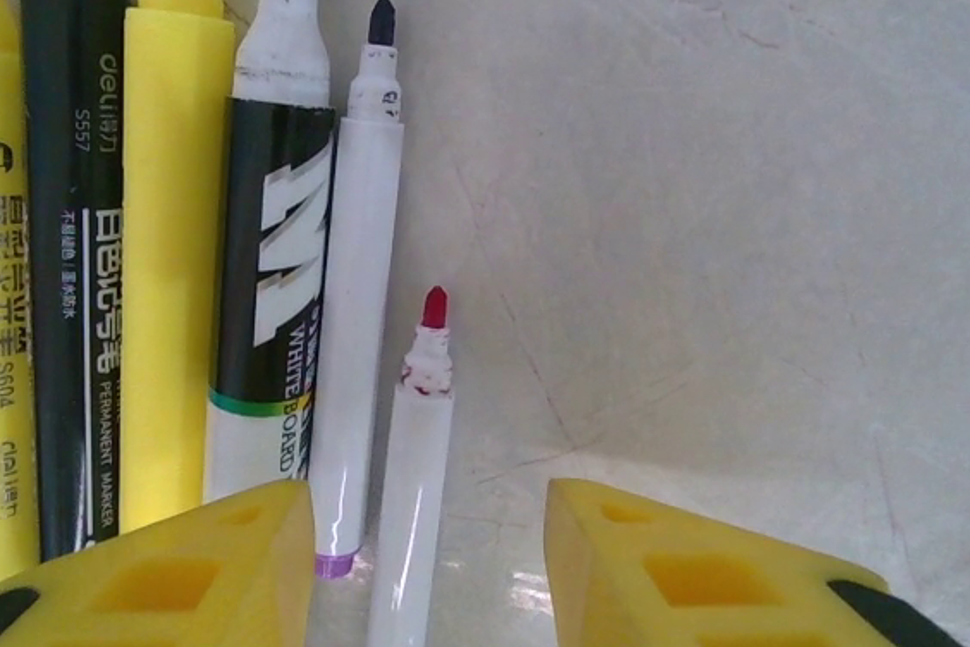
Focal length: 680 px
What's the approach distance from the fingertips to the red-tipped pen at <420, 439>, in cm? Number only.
1.4
